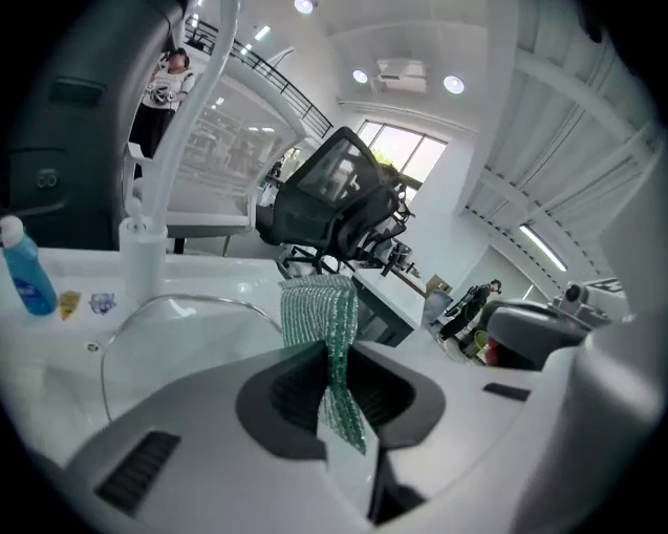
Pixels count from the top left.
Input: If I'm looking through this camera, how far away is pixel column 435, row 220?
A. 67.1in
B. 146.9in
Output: B
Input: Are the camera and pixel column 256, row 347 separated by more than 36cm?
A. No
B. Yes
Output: A
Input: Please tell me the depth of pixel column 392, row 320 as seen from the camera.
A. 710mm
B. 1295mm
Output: A
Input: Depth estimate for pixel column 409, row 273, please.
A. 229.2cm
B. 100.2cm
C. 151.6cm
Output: A
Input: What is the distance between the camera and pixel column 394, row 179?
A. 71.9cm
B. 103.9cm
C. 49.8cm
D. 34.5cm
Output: B
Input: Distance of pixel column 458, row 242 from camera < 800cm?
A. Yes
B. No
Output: A
